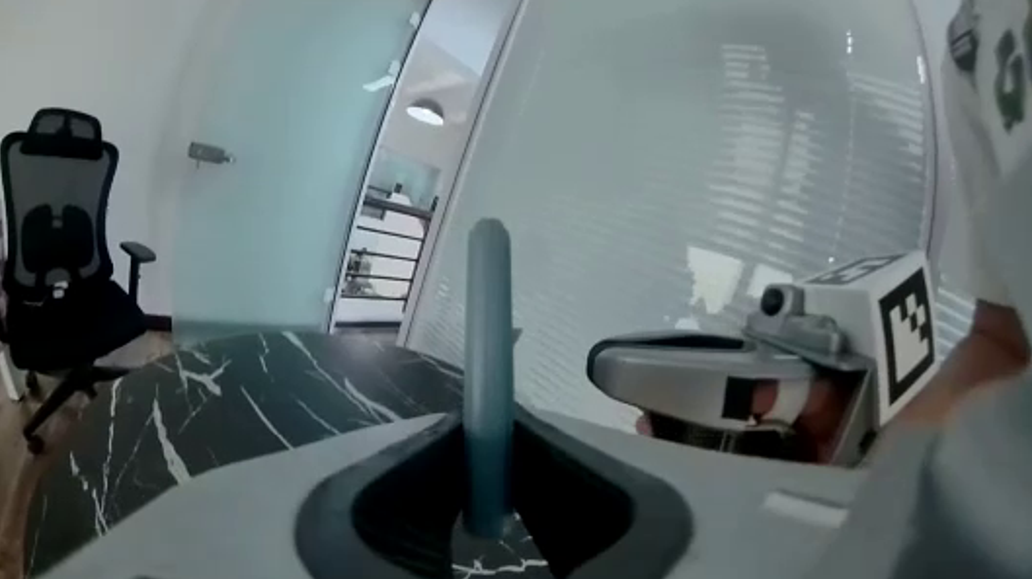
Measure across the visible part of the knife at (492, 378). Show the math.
Physical size ≈ 1.7 cm
Endpoints: (465, 378), (514, 379)
Apparent size = sqrt((514 - 465)^2 + (379 - 378)^2) = 49 px
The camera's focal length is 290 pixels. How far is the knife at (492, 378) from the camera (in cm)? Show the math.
Depth = focal length * physical size / apparent size = 290 * 1.7 / 49 = 10.1 cm
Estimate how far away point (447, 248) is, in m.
0.926
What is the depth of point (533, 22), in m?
0.778
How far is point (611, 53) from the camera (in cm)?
59.7
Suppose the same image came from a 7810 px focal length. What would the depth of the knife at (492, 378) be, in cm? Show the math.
Depth = focal length * physical size / apparent size = 7810 * 1.7 / 49 = 271.0 cm
